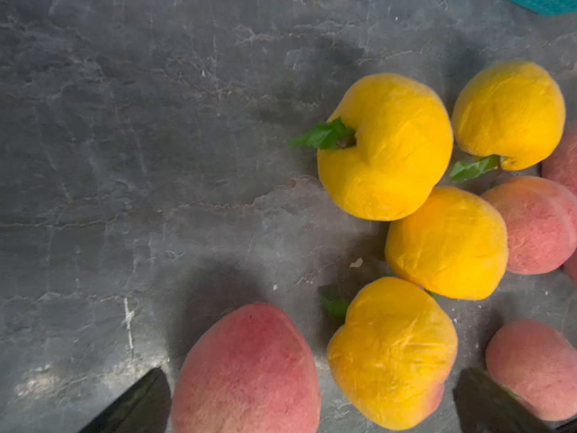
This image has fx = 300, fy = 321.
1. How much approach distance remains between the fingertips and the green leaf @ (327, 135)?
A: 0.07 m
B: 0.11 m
B
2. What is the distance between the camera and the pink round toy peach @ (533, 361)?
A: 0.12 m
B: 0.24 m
B
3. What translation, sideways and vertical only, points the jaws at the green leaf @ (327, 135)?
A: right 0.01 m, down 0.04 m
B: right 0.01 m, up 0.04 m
B
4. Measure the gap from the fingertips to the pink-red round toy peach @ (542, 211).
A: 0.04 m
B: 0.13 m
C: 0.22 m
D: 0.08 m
C
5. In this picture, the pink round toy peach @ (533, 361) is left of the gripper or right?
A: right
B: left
A
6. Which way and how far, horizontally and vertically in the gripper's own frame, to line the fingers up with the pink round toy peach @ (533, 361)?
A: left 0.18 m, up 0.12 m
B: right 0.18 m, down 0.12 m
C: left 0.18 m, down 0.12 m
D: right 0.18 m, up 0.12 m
B
